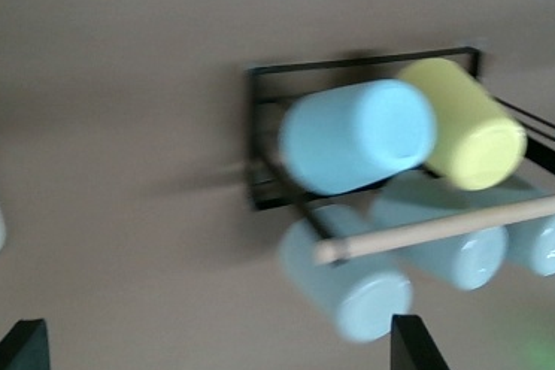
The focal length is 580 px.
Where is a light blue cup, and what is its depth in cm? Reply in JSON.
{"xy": [352, 136], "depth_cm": 34.9}
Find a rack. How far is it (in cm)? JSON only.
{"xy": [276, 87], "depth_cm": 49.2}
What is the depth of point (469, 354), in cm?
72.4
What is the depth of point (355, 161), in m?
0.358
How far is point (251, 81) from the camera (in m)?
0.480
